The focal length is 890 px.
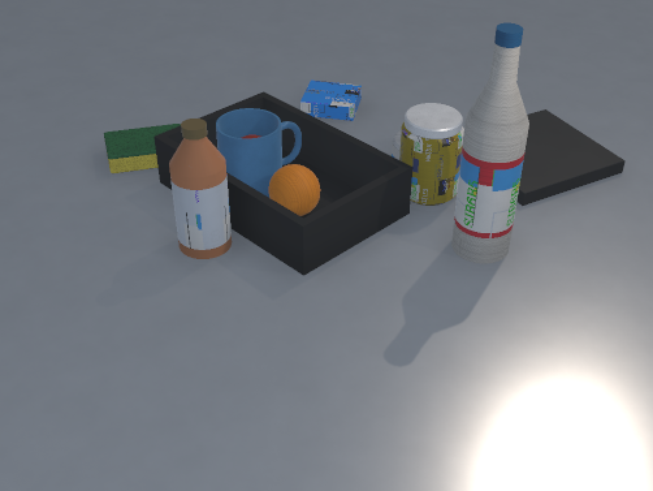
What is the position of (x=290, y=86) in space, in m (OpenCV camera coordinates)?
(-0.061, -0.273, 1.536)

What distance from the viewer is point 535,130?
4.505 feet

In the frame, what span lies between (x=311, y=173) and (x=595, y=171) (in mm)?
423

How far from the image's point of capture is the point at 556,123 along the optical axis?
1394 millimetres

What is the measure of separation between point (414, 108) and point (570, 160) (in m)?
0.263

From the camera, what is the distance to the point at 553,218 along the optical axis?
3.999ft

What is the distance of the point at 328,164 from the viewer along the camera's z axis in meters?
1.292

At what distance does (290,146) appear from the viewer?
4.398ft

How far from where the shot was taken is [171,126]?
135.5 cm

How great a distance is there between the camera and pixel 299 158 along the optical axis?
4.384 ft

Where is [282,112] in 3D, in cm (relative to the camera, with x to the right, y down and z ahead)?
(-6.4, -19.6, 132.0)

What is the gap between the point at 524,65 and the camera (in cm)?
161.5

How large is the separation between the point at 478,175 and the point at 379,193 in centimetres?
14.6

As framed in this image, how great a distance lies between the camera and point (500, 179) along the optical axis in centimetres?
105.9

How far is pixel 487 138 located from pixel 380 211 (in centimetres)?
20.0

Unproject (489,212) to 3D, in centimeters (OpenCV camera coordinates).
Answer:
(20.1, -4.0, 108.8)

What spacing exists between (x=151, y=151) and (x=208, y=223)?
0.795 feet
